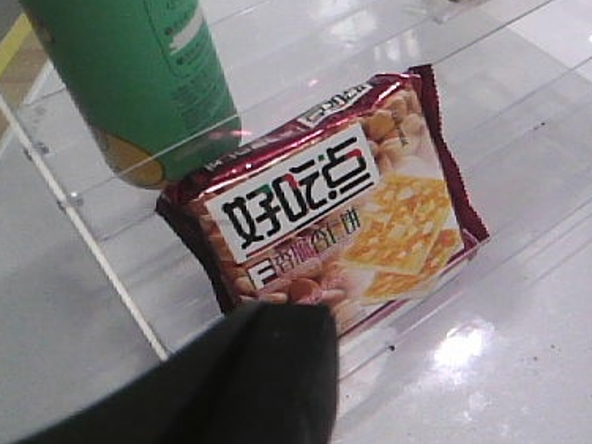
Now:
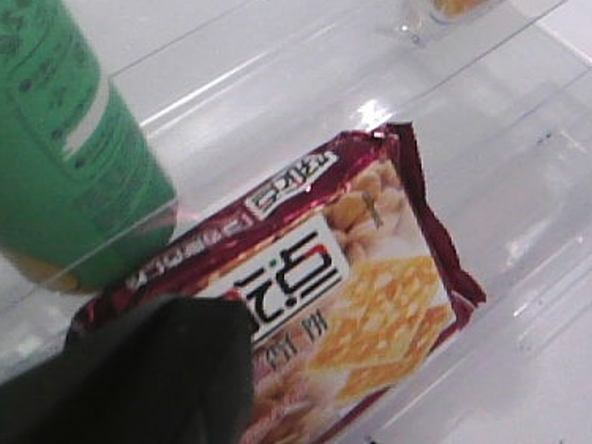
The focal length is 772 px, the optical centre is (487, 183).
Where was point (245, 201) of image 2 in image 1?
[298, 119]
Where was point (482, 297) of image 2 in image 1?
[486, 236]
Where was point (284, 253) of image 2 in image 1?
[330, 151]
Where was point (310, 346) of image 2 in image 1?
[345, 239]
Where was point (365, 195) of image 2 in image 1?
[394, 115]
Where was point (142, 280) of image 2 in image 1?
[218, 163]
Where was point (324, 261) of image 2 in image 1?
[360, 164]
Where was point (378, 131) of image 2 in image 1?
[403, 74]
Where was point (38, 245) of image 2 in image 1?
[140, 131]
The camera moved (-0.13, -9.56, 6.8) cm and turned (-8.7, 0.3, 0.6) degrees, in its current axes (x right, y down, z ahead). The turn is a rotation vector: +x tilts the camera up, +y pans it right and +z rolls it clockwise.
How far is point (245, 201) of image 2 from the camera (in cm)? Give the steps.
Match in image 1: (298, 119)
Lens distortion: small
With the camera's turn undone = (298, 119) rotated by (8.7, -0.3, -0.6) degrees = (288, 0)
Parallax in y = 0 - 201 = -201 px
Pixels from centre = 0 - 183 = -183 px
Depth = (focal length × move down - pixels from centre × move ahead) / parallax = (772 × (-9.56) - (-183) × 6.8) / (-201) = (-7380.32 - (-1244.4)) / (-201) = -6135.92 / (-201) = 30.5 cm
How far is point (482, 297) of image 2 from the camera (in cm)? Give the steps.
Match in image 1: (486, 236)
Lens distortion: small
With the camera's turn undone = (486, 236) rotated by (8.7, -0.3, -0.6) degrees = (482, 119)
Parallax in y = 119 - 297 = -178 px
Pixels from centre = 119 - 183 = -64 px
Depth = (focal length × move down - pixels from centre × move ahead) / parallax = (772 × (-9.56) - (-64) × 6.8) / (-178) = (-7380.32 - (-435.2)) / (-178) = -6945.12 / (-178) = 39.0 cm
